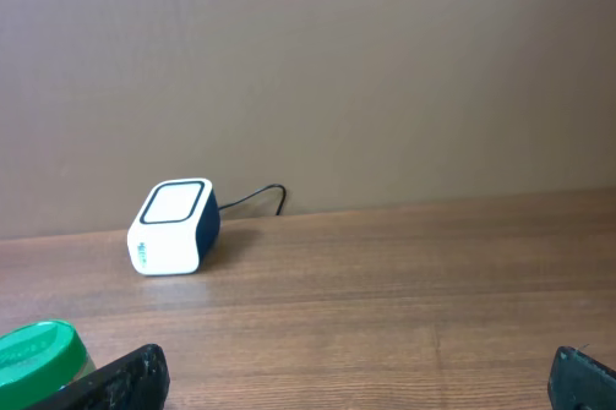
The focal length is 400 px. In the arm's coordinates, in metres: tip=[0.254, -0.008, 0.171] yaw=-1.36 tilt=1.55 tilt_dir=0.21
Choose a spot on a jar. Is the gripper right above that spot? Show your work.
Jar: at (34, 360)
Where the gripper would land: below the picture
Offset right in the picture ~ -0.219 m
Offset up in the picture ~ 0.118 m
Picture right, in the arm's axes = (cos(yaw), sin(yaw)) = (cos(-1.36), sin(-1.36)) = (0.209, -0.978)
Picture up, in the arm's axes = (-sin(yaw), cos(yaw)) = (0.978, 0.209)
Move = offset right * picture right + offset up * picture up = -0.219 * (0.209, -0.978) + 0.118 * (0.978, 0.209) = (0.070, 0.239) m
New position = tip + move = (0.254, -0.008) + (0.070, 0.239) = (0.324, 0.231) m
Distance to move = sqrt(0.070**2 + 0.239**2) = 0.249 m
Lined up (within 0.02 m)? 0.249 >= 0.02, so no
